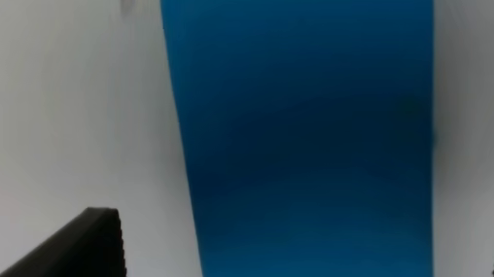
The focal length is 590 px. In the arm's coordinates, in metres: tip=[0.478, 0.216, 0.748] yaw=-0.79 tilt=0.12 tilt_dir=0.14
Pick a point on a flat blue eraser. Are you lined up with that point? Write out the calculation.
Flat blue eraser: pixel (299, 104)
Going straight down, the gripper lands at: (307, 203)
Gap right in the image ≈ -0.002 m
Gap up in the image ≈ 0.023 m
Image right, in the arm's axes = (cos(yaw), sin(yaw)) = (cos(-0.79), sin(-0.79)) = (0.704, -0.710)
Image up, in the arm's axes = (-sin(yaw), cos(yaw)) = (0.710, 0.704)
Move = gap right × image right + gap up × image up = -0.002 × (0.704, -0.710) + 0.023 × (0.710, 0.704) = (0.015, 0.018) m
Target = tip + move = (0.478, 0.216) + (0.015, 0.018) = (0.493, 0.234) m
Length of the move = √(0.015² + 0.018²) = 0.023 m
Lined up (within 0.02 m)? 0.023 ≥ 0.02, so no
